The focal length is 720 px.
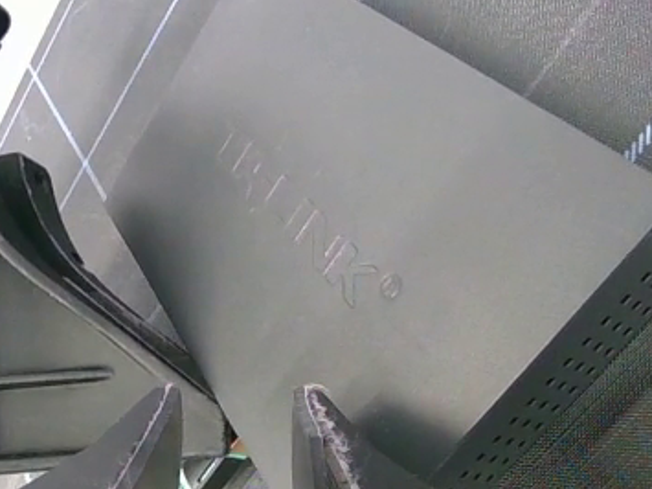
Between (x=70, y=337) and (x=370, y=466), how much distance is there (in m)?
0.110

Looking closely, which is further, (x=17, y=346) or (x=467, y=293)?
(x=17, y=346)

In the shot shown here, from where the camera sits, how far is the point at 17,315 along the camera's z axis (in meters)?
0.183

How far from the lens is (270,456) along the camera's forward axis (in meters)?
0.162

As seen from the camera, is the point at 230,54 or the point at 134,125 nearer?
the point at 230,54

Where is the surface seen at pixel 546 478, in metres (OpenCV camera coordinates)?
(0.044, 0.047, 0.145)

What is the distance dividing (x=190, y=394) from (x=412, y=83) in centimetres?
9.1

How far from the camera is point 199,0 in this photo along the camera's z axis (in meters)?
0.288

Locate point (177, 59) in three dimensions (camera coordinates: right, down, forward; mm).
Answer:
(-59, -72, 287)

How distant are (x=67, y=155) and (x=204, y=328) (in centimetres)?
18.2

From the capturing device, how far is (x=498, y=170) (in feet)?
0.468

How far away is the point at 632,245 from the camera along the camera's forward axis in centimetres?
12.1

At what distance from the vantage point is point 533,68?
6.92 inches

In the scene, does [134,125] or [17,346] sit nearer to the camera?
[17,346]

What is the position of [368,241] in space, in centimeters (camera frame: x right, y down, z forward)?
(0.9, 0.0, 16.0)

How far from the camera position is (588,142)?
5.21 inches

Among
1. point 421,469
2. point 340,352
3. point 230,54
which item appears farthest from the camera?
point 230,54

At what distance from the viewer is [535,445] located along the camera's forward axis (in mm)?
149

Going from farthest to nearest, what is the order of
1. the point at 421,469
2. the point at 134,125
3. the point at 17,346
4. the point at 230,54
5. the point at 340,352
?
1. the point at 134,125
2. the point at 230,54
3. the point at 17,346
4. the point at 340,352
5. the point at 421,469

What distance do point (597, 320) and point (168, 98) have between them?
15.6cm

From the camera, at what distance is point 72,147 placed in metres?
0.334

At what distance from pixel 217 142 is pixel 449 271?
9.2cm

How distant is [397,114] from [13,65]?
33.0 cm
